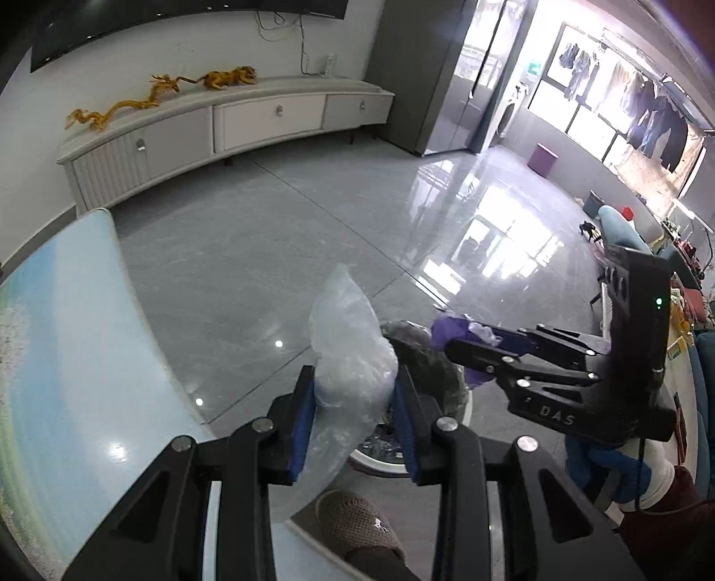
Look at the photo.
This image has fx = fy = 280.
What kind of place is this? A home living area
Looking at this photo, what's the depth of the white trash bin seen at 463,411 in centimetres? 36.8 centimetres
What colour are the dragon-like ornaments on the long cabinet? They are golden yellow.
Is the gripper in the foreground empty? No, it is holding a clear plastic bag or wrapper.
